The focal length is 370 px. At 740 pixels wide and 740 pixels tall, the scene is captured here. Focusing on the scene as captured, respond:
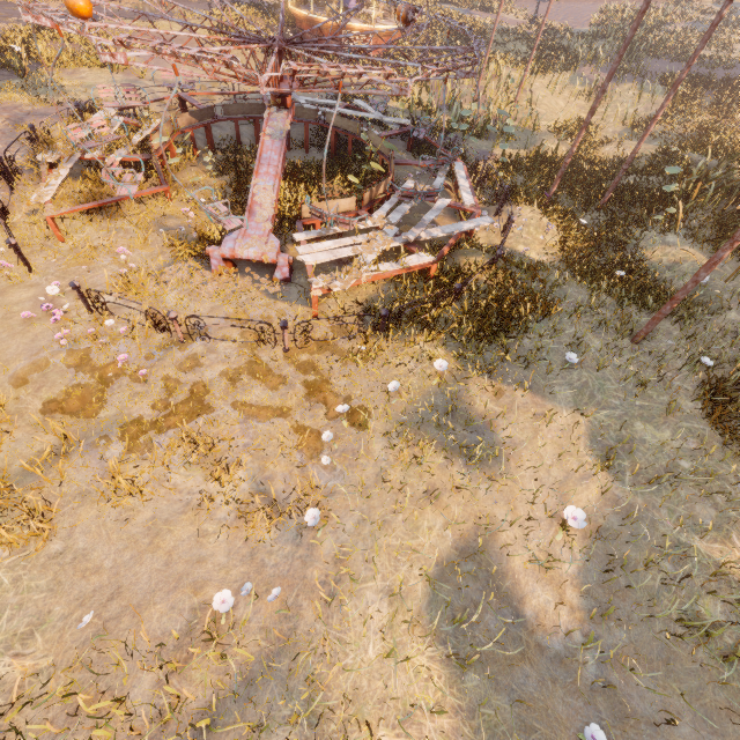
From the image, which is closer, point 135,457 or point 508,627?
point 508,627

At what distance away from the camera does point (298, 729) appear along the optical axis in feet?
12.5

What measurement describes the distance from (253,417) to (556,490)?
5.15m

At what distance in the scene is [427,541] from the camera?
5.20m

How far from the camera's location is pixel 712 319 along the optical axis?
8719 mm

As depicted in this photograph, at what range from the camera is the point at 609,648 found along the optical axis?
4.81 m

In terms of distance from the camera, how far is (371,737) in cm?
354

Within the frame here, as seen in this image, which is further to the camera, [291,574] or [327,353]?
[327,353]

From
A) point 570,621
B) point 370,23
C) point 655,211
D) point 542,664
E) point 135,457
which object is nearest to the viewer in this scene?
point 542,664

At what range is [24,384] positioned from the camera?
6250mm

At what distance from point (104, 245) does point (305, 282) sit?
4.73 metres

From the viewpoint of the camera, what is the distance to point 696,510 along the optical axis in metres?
5.80

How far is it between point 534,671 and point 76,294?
1015cm

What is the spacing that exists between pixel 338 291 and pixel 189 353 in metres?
3.47

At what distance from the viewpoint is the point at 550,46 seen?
24.8m

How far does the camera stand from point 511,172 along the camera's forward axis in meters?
14.9

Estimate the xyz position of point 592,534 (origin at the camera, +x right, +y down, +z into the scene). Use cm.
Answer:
(340, 252, 565)

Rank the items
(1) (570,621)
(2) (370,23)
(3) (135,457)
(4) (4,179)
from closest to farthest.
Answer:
(1) (570,621) < (3) (135,457) < (4) (4,179) < (2) (370,23)

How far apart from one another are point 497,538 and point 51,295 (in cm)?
939

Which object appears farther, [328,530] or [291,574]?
[328,530]

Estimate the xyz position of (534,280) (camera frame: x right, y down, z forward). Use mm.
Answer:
(4088, -2223, 9180)

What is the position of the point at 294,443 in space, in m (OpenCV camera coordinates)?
(-1.29, 1.25, 6.31)

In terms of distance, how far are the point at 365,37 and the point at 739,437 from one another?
27.6m
